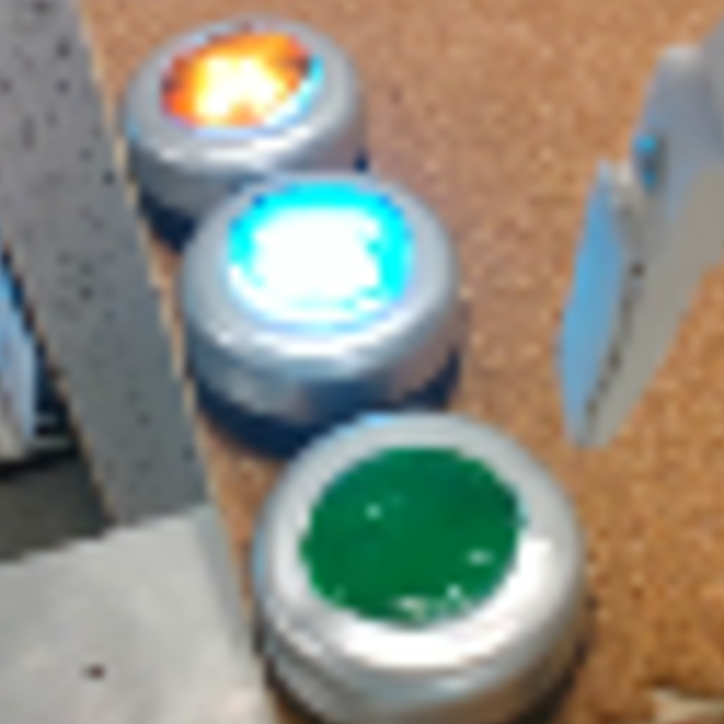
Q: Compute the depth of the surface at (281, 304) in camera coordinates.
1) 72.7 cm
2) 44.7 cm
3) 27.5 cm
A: 3)
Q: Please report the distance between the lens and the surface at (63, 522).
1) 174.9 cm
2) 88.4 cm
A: 1)
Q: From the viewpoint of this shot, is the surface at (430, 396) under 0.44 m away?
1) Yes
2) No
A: 1)
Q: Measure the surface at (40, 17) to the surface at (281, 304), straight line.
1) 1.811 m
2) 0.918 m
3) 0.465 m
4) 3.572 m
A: 2)
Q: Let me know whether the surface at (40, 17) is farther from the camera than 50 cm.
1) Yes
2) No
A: 1)
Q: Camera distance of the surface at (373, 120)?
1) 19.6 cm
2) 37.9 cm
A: 2)
